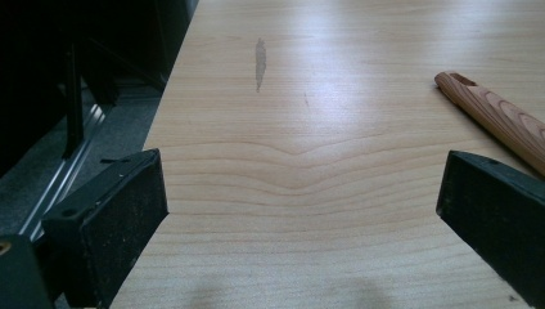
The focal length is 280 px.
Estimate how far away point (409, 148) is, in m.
0.168
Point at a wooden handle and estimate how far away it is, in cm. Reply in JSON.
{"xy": [516, 128], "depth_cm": 15.9}
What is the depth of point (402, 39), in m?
0.270
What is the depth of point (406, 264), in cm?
12.0
